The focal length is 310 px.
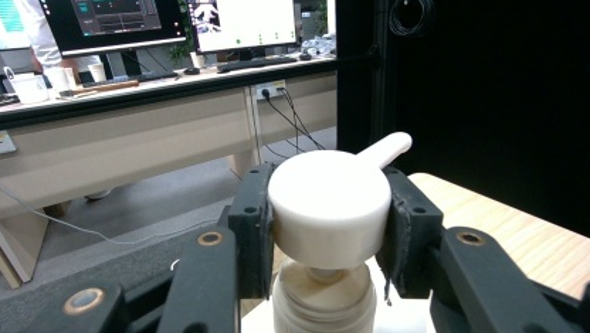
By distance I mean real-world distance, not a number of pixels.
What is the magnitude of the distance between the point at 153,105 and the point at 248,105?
42.7 centimetres

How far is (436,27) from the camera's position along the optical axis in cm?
109.6

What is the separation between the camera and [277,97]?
154.1 centimetres

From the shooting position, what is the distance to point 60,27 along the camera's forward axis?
4.409 ft

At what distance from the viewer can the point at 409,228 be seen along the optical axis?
0.252ft

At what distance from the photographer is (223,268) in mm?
61

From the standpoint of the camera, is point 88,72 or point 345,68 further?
point 88,72

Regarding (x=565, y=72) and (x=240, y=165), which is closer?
(x=565, y=72)

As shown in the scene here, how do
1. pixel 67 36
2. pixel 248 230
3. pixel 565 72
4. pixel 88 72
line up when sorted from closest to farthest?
pixel 248 230 < pixel 565 72 < pixel 67 36 < pixel 88 72

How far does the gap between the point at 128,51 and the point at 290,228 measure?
5.874 ft

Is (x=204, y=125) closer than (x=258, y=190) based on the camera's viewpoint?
No

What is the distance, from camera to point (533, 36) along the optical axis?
88.4cm

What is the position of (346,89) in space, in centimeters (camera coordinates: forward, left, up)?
(131.5, -22.2, 32.9)

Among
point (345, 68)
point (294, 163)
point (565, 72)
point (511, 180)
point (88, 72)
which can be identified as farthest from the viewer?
point (88, 72)

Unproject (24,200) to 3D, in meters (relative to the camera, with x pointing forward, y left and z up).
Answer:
(1.240, 1.101, -0.139)

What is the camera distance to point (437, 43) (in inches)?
43.68

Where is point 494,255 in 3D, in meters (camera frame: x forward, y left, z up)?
(0.064, -0.042, -0.019)

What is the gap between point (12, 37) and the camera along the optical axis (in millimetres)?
3007

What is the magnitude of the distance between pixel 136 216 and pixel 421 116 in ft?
5.071

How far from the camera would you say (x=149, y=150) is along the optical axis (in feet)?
4.587

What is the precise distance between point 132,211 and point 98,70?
77.8 centimetres

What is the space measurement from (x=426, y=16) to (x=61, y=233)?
1.974 metres

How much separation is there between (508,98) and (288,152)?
1.305m
